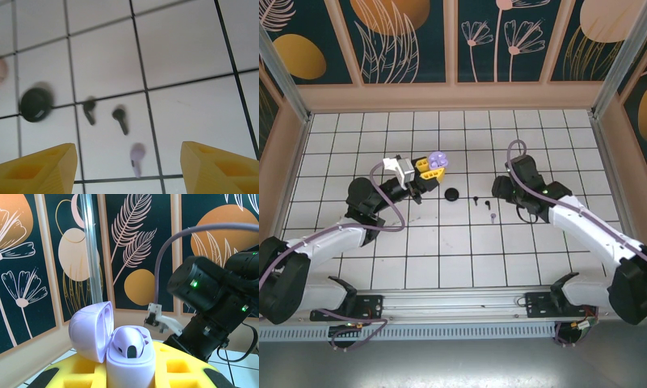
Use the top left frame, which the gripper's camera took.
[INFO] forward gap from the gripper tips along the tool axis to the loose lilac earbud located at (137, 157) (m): 0.09
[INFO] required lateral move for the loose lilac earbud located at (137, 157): right
